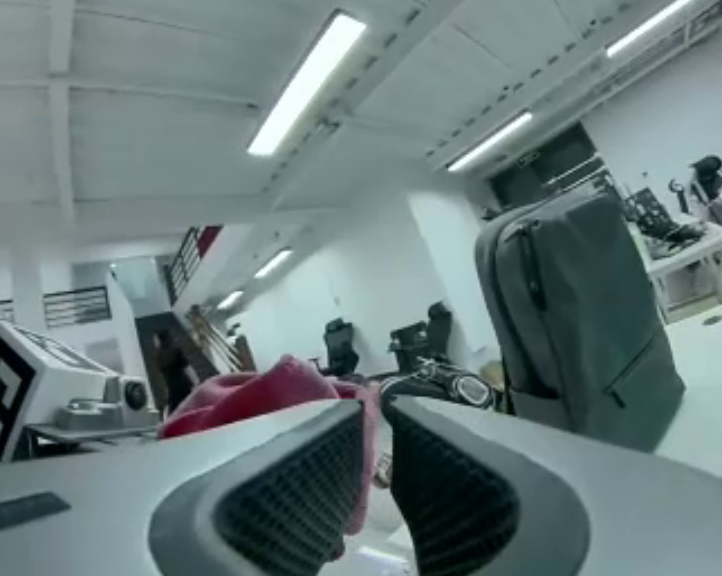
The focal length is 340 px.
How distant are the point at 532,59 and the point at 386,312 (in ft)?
11.603

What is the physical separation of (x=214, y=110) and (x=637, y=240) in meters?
3.004

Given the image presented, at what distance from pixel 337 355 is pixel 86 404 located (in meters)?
4.951

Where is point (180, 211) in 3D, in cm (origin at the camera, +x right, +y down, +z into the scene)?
(-187.5, -74.2, 322.0)

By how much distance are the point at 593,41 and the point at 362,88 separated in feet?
8.839

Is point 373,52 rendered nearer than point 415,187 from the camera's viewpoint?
Yes

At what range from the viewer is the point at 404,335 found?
167.87 inches

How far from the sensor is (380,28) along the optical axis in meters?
1.945

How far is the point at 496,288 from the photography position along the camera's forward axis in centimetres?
44.2

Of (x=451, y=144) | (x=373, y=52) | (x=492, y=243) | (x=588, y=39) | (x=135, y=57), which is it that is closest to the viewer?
(x=492, y=243)

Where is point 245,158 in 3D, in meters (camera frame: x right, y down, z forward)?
(-1.132, -1.233, 3.029)

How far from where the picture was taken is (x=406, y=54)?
6.719 feet

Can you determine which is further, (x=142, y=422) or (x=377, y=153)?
(x=377, y=153)

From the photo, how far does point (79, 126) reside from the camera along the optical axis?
179.5 centimetres

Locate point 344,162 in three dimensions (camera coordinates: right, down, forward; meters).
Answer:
(-0.205, -1.462, 3.769)

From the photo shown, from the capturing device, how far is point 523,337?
0.430 metres

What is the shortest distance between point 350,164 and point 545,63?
2.590 metres

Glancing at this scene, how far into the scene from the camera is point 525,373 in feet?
1.469

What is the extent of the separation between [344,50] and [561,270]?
1.776 metres

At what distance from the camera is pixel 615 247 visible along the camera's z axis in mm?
439

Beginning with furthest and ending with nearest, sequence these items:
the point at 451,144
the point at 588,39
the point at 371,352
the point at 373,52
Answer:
1. the point at 371,352
2. the point at 451,144
3. the point at 588,39
4. the point at 373,52

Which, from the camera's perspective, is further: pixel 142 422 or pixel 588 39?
pixel 588 39

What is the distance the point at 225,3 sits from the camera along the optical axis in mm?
1403
